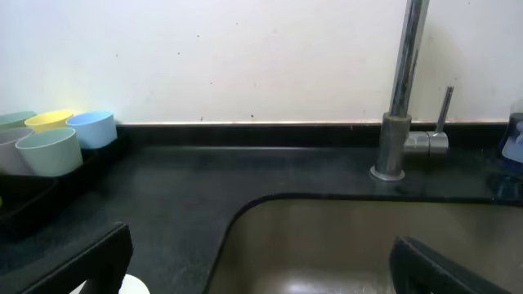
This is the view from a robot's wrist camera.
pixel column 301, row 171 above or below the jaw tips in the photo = above
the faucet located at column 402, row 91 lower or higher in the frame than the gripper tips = higher
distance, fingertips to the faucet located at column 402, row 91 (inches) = 13
